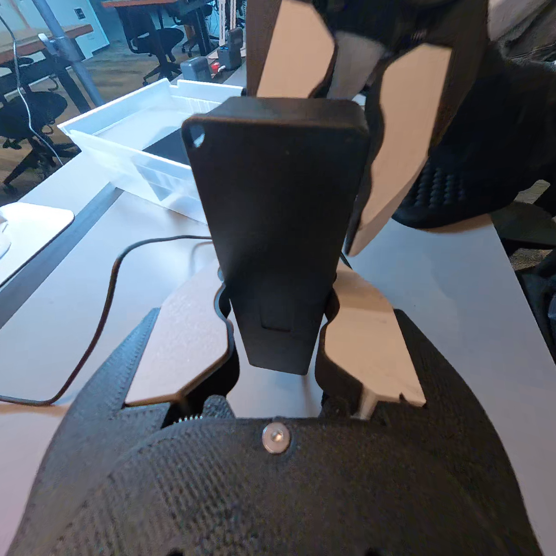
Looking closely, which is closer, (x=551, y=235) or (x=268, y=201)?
(x=268, y=201)

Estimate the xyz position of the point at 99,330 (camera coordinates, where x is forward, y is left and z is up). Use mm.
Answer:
(250, 191, -56)

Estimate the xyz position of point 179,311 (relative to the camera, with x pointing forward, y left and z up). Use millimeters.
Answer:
(89, 38, -13)

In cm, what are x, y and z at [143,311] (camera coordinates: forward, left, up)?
(26.6, 15.3, -3.8)

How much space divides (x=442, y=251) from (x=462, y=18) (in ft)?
0.764

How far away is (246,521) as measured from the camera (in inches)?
1.54

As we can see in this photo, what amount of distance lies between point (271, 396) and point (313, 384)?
3.9cm

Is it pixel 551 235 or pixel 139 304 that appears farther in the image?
pixel 551 235

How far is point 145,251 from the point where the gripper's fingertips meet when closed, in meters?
0.256

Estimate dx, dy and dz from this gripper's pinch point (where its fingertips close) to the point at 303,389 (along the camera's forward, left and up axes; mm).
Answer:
(62, -22, -108)

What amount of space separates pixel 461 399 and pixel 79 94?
269.3 centimetres

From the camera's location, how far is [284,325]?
0.117 meters

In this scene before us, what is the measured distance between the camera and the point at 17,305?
11.22 inches

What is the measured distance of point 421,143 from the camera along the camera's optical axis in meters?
0.105

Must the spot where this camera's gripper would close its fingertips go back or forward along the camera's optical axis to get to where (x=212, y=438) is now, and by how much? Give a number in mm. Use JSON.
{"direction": "back", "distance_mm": 95}

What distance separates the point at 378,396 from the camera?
0.202 ft

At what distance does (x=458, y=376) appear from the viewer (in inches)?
2.63

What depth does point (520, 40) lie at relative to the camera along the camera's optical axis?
629mm

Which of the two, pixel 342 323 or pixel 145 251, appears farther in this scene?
pixel 145 251

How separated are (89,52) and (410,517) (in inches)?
268.05

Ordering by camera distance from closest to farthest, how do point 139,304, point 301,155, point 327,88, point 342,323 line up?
1. point 301,155
2. point 342,323
3. point 327,88
4. point 139,304

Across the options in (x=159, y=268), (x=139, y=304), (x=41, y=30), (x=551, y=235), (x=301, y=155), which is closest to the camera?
(x=301, y=155)

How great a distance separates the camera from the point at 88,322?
0.865 feet

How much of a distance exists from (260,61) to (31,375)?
1.091ft

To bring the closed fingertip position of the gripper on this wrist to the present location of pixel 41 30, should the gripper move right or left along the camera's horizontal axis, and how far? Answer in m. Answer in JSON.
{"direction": "left", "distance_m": 1.481}

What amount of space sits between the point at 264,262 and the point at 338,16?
114 mm

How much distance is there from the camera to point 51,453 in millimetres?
50
